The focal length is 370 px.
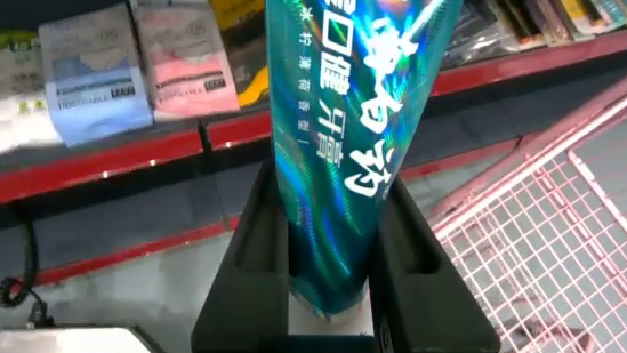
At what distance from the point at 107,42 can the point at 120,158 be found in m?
0.17

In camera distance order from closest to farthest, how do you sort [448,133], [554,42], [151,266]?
1. [554,42]
2. [151,266]
3. [448,133]

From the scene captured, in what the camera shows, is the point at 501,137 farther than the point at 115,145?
Yes

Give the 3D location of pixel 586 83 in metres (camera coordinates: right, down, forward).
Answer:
(0.869, -0.297, 1.249)

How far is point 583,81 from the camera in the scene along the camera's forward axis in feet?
4.09

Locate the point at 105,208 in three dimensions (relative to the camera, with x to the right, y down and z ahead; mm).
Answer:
(-501, 78, 855)

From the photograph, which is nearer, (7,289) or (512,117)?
(7,289)

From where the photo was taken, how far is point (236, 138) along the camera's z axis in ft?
1.86

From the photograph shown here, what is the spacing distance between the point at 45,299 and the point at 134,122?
616 mm

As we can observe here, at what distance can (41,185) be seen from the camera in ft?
1.65

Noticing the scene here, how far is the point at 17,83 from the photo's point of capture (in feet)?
1.61

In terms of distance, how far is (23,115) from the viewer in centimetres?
47.8

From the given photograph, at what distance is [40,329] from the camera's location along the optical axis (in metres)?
0.69

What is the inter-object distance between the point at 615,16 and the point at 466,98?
15.73 inches

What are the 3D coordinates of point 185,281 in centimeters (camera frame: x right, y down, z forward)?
(-31.5, 25.7, 88.1)

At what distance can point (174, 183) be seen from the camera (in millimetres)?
904

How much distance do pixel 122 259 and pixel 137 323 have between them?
15.3 cm

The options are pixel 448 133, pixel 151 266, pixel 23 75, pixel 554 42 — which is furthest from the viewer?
pixel 448 133

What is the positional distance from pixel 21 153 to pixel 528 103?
128.2 centimetres

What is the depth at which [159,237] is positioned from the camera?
2.823 feet

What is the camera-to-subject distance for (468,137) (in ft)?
3.63

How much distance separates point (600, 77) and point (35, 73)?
1.53m
